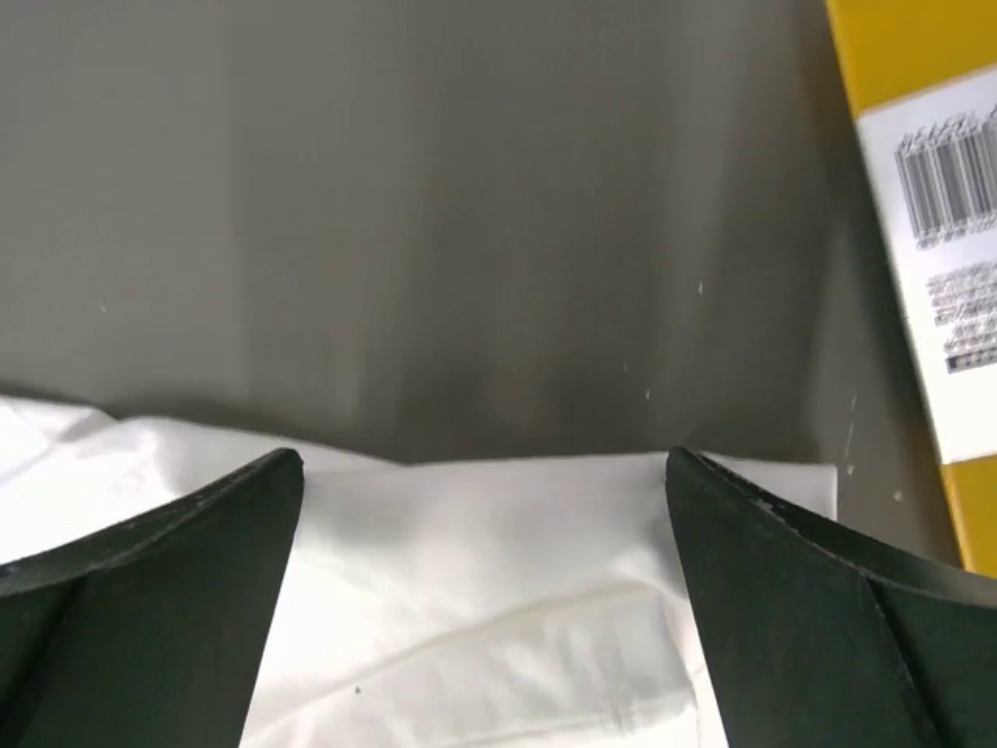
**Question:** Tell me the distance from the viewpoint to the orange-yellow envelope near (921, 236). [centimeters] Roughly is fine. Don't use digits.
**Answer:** Twelve centimetres.

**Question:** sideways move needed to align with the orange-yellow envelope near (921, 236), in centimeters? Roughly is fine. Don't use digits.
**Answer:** Nine centimetres to the right.

